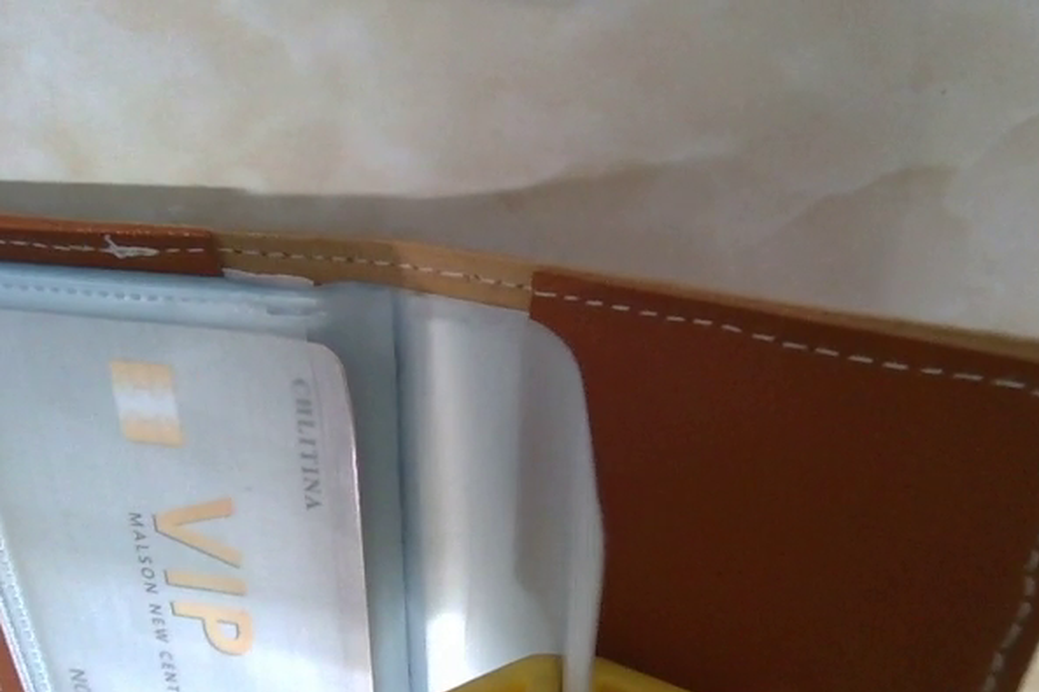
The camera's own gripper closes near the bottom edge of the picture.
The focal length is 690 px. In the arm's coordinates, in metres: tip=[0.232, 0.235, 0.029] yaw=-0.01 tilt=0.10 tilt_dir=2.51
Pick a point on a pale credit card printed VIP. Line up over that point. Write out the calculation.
Pale credit card printed VIP: at (195, 580)
Going straight down, the gripper lands at: (569, 648)
Gap right in the image ≈ -0.053 m
Gap up in the image ≈ 0.011 m
Image right, in the arm's axes = (cos(yaw), sin(yaw)) = (cos(-0.01), sin(-0.01)) = (1.000, -0.010)
Image up, in the arm's axes = (-sin(yaw), cos(yaw)) = (0.010, 1.000)
Move = gap right * image right + gap up * image up = -0.053 * (1.000, -0.010) + 0.011 * (0.010, 1.000) = (-0.053, 0.012) m
New position = tip + move = (0.232, 0.235) + (-0.053, 0.012) = (0.179, 0.247) m
Distance to move = sqrt((-0.053)^2 + 0.012^2) = 0.054 m
Lined up to begin with (within 0.02 m)? 0.054 >= 0.02, so no
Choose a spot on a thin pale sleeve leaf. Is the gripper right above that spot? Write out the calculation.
Thin pale sleeve leaf: at (493, 493)
Going straight down, the gripper lands at: (569, 648)
Gap right in the image ≈ -0.011 m
Gap up in the image ≈ 0.023 m
Image right, in the arm's axes = (cos(yaw), sin(yaw)) = (cos(-0.01), sin(-0.01)) = (1.000, -0.010)
Image up, in the arm's axes = (-sin(yaw), cos(yaw)) = (0.010, 1.000)
Move = gap right * image right + gap up * image up = -0.011 * (1.000, -0.010) + 0.023 * (0.010, 1.000) = (-0.011, 0.023) m
New position = tip + move = (0.232, 0.235) + (-0.011, 0.023) = (0.221, 0.258) m
Distance to move = sqrt((-0.011)^2 + 0.023^2) = 0.025 m
Lined up (within 0.02 m)? 0.025 >= 0.02, so no
